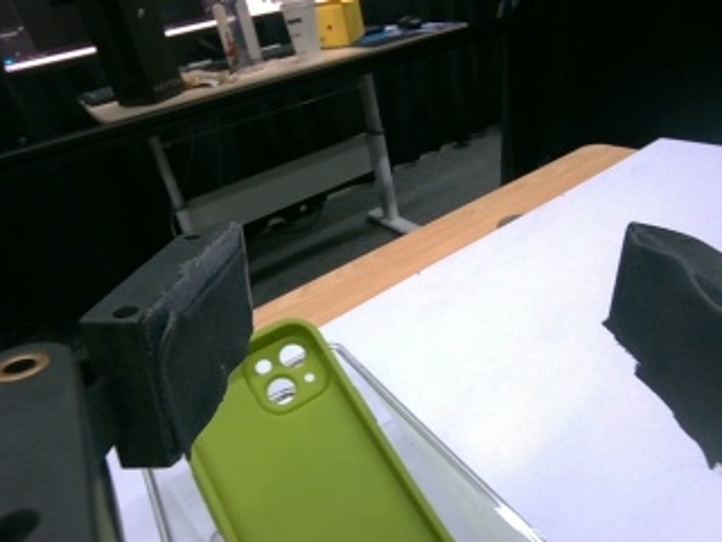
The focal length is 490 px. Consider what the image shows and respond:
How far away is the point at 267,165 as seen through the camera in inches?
74.82

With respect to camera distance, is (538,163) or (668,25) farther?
(538,163)

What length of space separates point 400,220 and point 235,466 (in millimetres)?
1724

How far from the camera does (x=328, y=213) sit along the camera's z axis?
7.116 ft

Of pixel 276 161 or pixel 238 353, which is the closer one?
pixel 238 353

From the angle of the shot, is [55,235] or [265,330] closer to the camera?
[265,330]

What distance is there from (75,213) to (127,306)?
153.5cm

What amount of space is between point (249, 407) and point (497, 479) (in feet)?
0.424

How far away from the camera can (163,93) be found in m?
1.065

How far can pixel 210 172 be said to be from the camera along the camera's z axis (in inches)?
68.01

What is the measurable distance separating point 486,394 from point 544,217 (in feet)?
0.795

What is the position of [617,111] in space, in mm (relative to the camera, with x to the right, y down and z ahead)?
(625, -389, 1145)

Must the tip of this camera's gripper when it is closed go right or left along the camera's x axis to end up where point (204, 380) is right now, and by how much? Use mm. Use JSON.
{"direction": "left", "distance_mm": 45}

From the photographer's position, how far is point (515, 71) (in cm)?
136.6

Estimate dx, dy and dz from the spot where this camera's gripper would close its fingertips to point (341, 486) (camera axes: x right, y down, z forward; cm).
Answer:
(-2.6, 8.9, 9.6)

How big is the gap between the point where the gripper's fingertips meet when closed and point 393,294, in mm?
298

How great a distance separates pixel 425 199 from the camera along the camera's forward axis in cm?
209.0

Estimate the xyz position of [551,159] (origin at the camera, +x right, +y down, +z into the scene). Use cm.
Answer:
(57.1, -33.5, 142.4)

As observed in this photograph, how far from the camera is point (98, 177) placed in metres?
1.479

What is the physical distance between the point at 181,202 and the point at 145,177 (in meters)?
0.137

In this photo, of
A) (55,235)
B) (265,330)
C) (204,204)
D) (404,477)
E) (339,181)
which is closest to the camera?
(404,477)

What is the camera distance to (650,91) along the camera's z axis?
40.94 inches

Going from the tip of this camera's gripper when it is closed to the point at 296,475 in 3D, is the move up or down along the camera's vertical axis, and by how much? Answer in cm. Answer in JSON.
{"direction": "down", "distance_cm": 8.4}

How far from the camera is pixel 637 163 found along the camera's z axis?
532 millimetres

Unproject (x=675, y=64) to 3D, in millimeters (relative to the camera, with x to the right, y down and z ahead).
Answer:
(655, -430, 963)

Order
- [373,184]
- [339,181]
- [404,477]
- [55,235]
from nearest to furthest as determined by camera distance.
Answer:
[404,477], [55,235], [339,181], [373,184]

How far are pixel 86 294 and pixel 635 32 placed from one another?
1.612 meters
